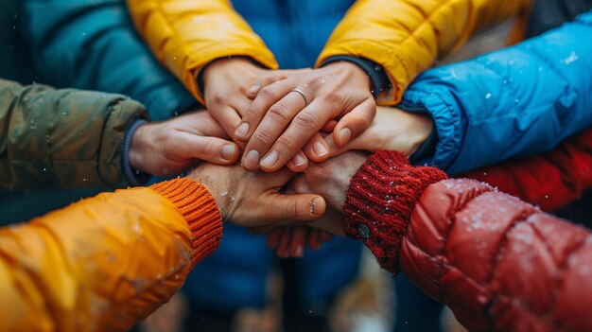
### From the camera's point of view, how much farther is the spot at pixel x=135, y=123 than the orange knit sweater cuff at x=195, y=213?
13.8 cm

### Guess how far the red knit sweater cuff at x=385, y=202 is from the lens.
63.4 cm

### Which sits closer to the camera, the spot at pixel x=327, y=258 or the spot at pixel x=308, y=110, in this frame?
the spot at pixel x=308, y=110

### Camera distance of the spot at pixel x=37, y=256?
50.0 cm

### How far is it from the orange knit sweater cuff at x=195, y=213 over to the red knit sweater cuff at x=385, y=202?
17.6 cm

